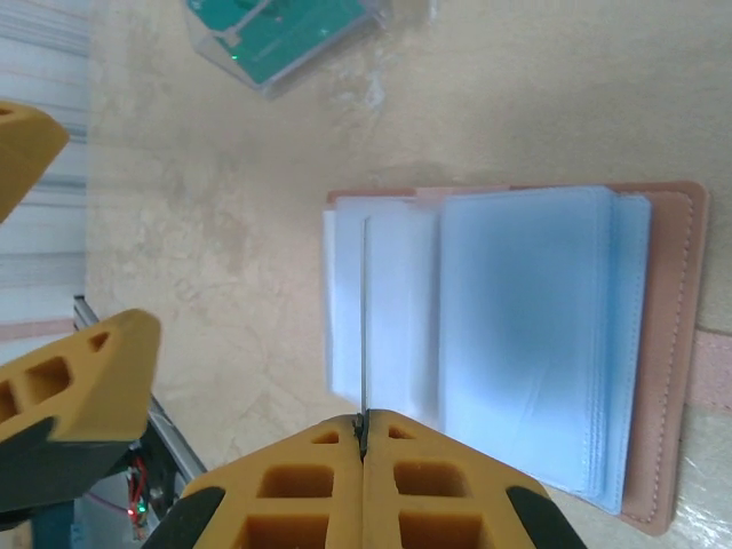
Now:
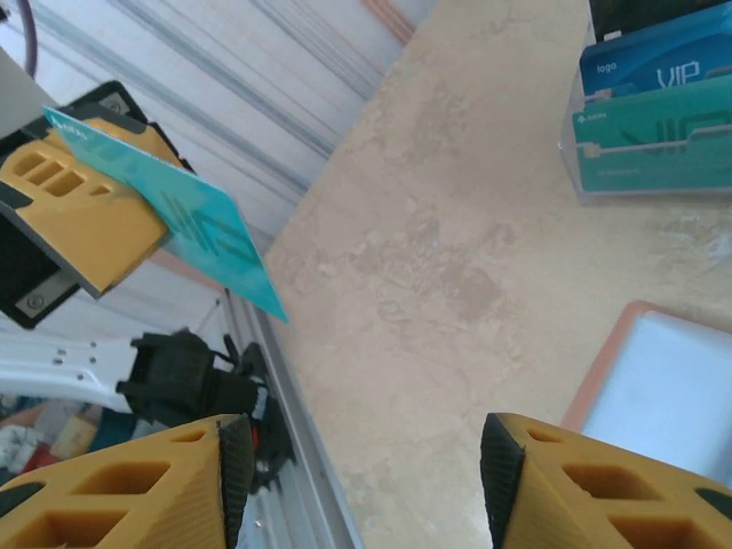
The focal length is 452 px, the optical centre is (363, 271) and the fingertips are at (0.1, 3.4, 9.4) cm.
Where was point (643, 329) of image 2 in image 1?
[335, 223]
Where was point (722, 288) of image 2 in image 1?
[390, 140]
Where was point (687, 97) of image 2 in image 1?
out of view
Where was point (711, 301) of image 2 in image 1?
[387, 159]
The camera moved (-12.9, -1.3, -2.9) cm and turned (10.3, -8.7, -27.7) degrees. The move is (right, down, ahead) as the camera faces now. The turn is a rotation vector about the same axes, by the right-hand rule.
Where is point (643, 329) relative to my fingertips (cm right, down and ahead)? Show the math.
Same point in image 1: (335, 223)
Lens distortion: small
With the camera's turn undone = (335, 223) rotated by (-10.3, 8.7, 27.7) degrees = (408, 310)
Parallax in x = 408 - 643 = -235 px
Pixels from centre = 408 - 363 = 45 px
Depth = (focal length * move right - pixels from centre * move ahead) / parallax = (452 * (-12.9) - 45 * (-2.9)) / (-235) = (-5830.8 - (-130.5)) / (-235) = -5700.3 / (-235) = 24.3 cm
Right of the camera ~ 15.2 cm
Down from the camera ~ 3.2 cm
From the fingertips = (right, down, depth) - fingertips = (15.2, 3.2, 24.3) - (0.1, 3.4, 9.4) = (15.1, -0.2, 14.9) cm
Between the fingers? no
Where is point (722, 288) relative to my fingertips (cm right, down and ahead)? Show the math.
Same point in image 1: (390, 140)
Lens distortion: small
With the camera's turn undone = (390, 140) rotated by (-10.3, 8.7, 27.7) degrees = (495, 263)
Parallax in x = 495 - 722 = -227 px
Pixels from centre = 495 - 363 = 132 px
Depth = (focal length * move right - pixels from centre * move ahead) / parallax = (452 * (-12.9) - 132 * (-2.9)) / (-227) = (-5830.8 - (-382.8)) / (-227) = -5448 / (-227) = 24.0 cm
Right of the camera ~ 19.3 cm
Down from the camera ~ 0.9 cm
From the fingertips = (right, down, depth) - fingertips = (19.3, 0.9, 24.0) - (0.1, 3.4, 9.4) = (19.2, -2.5, 14.6) cm
Between the fingers? no
